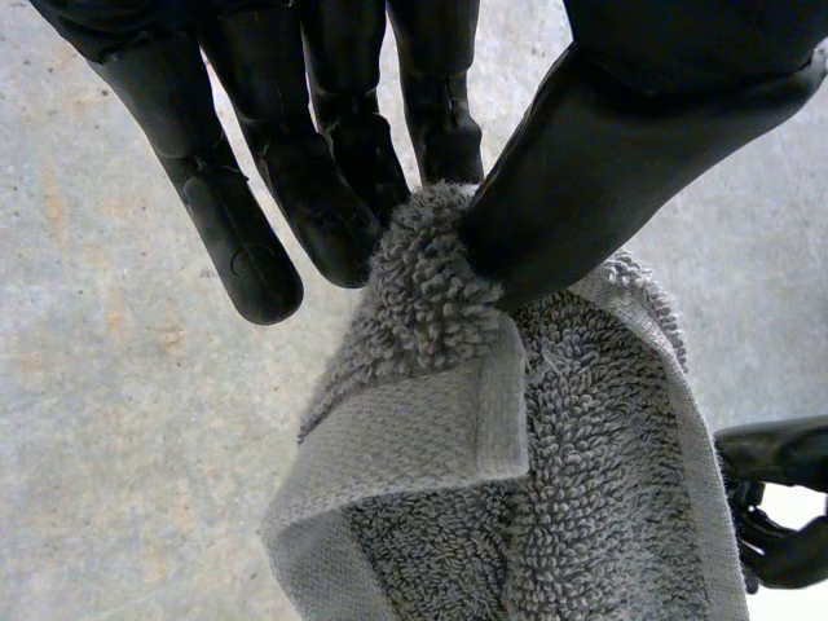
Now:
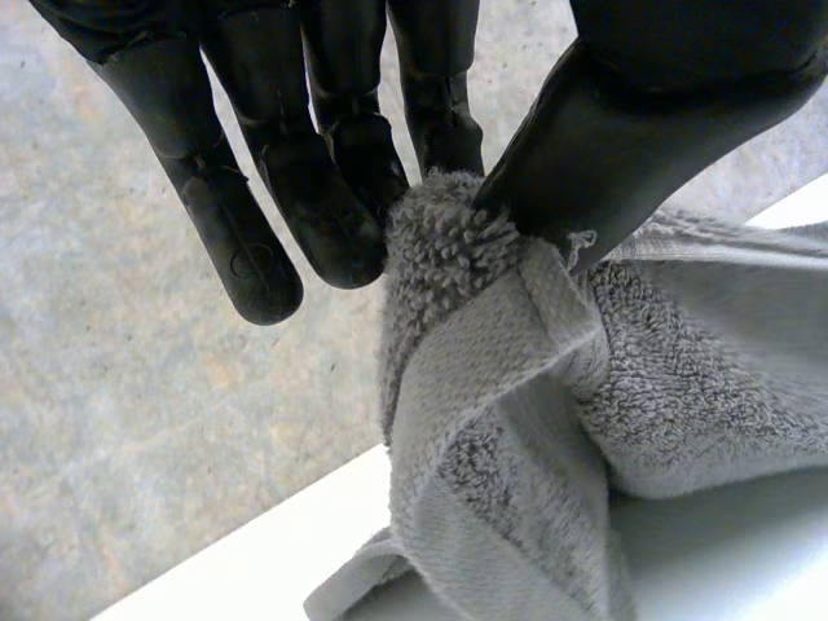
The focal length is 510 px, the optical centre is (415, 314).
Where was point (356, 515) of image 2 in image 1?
out of view
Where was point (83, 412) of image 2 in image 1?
[20, 588]
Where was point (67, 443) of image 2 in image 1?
out of view
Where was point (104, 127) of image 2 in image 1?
[125, 346]
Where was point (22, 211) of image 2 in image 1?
[37, 404]
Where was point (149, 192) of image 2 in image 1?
[143, 401]
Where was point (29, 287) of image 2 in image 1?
[17, 468]
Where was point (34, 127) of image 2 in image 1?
[71, 339]
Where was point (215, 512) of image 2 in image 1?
out of view
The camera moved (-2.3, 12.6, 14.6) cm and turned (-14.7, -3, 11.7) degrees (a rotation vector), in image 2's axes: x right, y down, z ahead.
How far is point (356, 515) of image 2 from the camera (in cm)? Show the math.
Same point in image 1: out of view, so can't triangulate
Estimated depth: about 44.2 cm
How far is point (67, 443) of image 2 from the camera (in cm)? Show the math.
Same point in image 1: out of view, so can't triangulate
Estimated depth: about 46.5 cm
